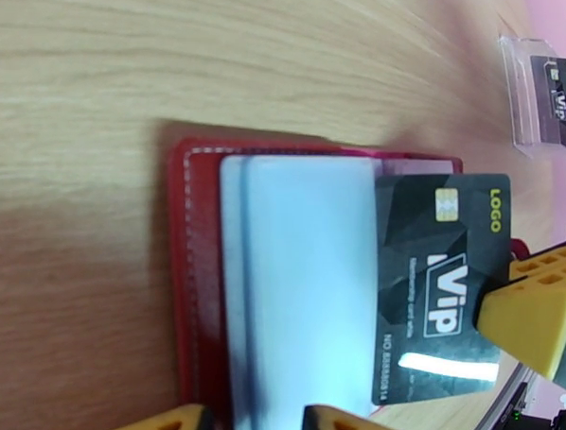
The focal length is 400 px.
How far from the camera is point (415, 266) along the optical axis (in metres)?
0.130

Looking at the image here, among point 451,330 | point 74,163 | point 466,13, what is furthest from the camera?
point 466,13

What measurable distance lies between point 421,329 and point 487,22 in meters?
0.284

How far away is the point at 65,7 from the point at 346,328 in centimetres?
11.6

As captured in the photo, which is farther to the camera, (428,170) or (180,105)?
(428,170)

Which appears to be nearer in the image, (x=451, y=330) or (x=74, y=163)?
(x=74, y=163)

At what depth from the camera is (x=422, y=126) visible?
171 mm

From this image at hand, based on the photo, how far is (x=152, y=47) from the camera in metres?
0.083

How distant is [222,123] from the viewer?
0.097 m

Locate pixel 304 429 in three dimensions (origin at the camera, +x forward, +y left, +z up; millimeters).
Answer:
(86, -6, -52)

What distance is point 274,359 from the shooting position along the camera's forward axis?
0.097 metres

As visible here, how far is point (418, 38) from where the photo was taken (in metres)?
0.173

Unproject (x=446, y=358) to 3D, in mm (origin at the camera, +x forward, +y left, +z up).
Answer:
(131, -62, -52)

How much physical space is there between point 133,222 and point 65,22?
0.048 metres

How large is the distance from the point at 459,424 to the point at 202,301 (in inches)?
10.05

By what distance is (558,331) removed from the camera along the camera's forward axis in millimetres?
104

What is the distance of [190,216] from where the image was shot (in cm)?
8.8

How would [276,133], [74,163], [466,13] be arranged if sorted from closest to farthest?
[74,163], [276,133], [466,13]

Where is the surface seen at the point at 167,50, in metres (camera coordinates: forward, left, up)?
(0.085, 0.027, 0.039)

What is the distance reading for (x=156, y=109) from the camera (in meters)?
0.084

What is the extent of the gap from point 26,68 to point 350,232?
0.097m

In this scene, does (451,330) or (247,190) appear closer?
(247,190)

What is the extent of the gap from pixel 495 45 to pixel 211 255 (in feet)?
1.060
